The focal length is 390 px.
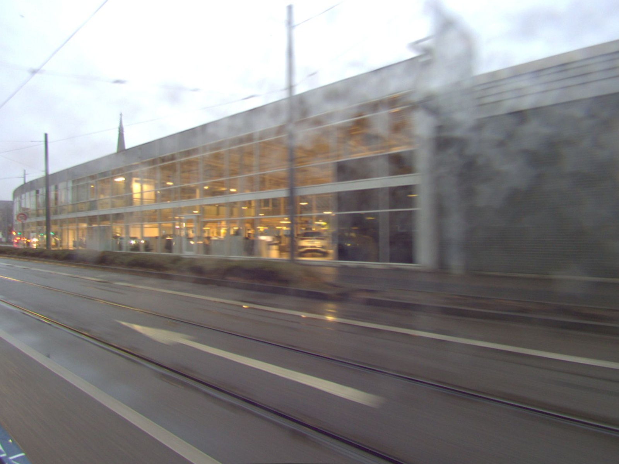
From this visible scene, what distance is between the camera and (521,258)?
1122cm

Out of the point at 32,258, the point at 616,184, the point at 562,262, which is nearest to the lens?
the point at 616,184

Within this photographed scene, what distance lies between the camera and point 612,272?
32.8 feet

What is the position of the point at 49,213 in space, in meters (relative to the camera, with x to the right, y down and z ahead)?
(-24.50, -1.72, 35.19)

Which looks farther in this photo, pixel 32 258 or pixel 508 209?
pixel 32 258

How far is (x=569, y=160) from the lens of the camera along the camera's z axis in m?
10.5

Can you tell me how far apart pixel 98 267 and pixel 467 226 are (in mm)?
15509

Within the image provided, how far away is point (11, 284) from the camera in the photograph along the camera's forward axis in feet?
39.0

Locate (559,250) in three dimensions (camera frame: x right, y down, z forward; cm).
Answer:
(667, 48, 1068)

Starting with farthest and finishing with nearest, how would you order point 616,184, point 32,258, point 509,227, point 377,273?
point 32,258 > point 377,273 > point 509,227 > point 616,184

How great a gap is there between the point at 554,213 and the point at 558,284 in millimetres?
1843

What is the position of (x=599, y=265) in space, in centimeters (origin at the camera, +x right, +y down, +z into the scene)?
(735, 84, 1016)

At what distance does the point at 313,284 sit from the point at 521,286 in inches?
236

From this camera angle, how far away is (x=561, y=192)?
1064cm

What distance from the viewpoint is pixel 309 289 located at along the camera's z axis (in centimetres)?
961

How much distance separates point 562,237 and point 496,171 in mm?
2451

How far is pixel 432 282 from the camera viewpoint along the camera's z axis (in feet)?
33.8

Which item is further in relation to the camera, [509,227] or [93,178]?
[93,178]

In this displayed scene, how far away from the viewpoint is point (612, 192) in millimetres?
9992

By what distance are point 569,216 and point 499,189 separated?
6.03ft

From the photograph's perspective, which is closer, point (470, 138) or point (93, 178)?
point (470, 138)

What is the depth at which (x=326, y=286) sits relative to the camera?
9810 mm

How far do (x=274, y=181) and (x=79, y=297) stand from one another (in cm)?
2776
